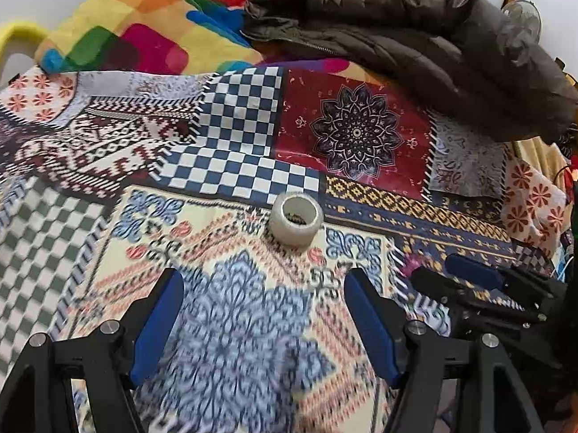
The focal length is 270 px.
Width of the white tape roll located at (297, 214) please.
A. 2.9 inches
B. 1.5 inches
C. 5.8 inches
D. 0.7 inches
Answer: B. 1.5 inches
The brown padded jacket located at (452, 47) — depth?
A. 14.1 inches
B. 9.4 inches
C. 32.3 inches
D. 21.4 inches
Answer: B. 9.4 inches
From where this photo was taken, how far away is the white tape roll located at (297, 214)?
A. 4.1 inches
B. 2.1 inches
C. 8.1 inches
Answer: C. 8.1 inches
